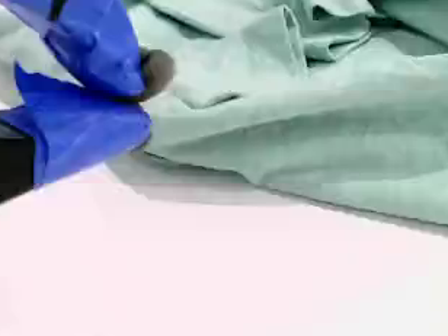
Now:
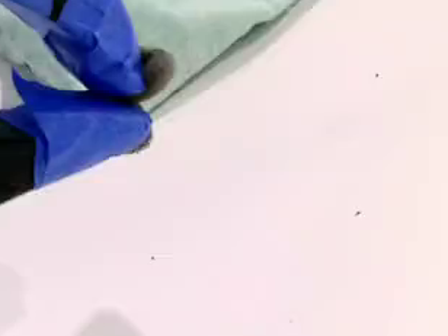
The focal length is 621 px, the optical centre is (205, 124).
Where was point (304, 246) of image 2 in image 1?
[414, 327]
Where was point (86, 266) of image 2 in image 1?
[165, 320]
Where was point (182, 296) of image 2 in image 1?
out of view
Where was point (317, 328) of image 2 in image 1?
out of view
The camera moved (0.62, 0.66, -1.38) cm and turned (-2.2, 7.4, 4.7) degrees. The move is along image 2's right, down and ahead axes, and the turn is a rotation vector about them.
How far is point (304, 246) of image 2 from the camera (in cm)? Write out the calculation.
In image 1: (414, 327)
Lens distortion: too large to triangulate
Depth ~ 16.8 cm
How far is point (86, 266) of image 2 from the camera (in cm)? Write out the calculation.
In image 1: (165, 320)
Lens distortion: too large to triangulate
Depth ~ 16.8 cm
